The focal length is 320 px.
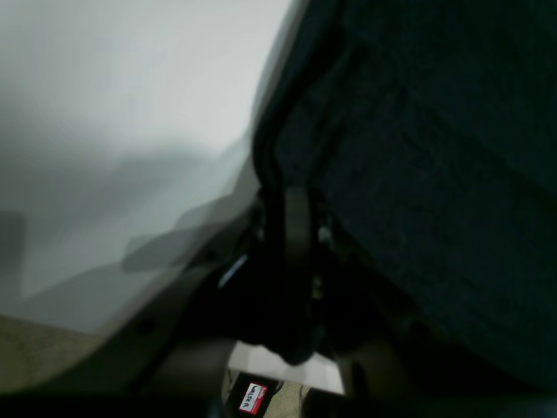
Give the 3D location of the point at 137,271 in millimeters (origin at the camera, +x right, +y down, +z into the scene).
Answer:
(-53, 23, 118)

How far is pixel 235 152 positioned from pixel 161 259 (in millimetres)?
49

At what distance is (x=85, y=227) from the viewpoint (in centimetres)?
11.2

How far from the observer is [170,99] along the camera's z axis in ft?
0.374

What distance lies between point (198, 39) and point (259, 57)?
0.023 m

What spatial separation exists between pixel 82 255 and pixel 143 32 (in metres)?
0.081

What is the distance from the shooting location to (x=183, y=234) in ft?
0.397

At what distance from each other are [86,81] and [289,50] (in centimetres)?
7.3

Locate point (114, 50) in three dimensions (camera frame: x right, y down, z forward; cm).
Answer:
(-5.6, -5.4, 10.8)

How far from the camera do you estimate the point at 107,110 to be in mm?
110

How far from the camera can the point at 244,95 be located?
12.0 centimetres

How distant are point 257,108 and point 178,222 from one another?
53 millimetres

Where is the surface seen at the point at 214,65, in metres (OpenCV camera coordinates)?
(-0.023, -0.052, 0.116)

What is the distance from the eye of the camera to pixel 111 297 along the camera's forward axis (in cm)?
11.7

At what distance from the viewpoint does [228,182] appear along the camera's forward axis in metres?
0.123

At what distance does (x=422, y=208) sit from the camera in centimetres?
14.1

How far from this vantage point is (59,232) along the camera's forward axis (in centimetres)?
11.1

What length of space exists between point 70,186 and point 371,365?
0.109 m
